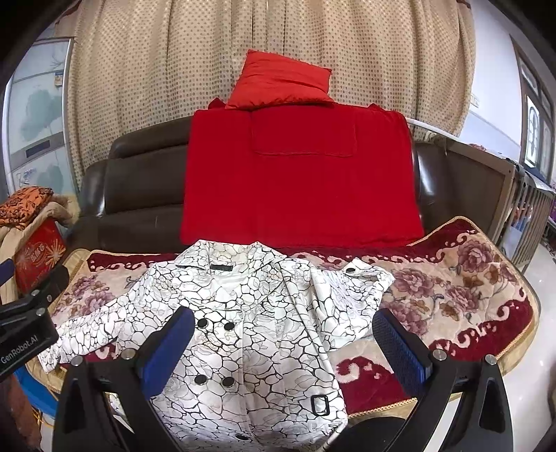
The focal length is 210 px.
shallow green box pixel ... not found
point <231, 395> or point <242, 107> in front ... point <231, 395>
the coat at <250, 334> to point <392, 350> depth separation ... 10 inches
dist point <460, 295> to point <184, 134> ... 41 inches
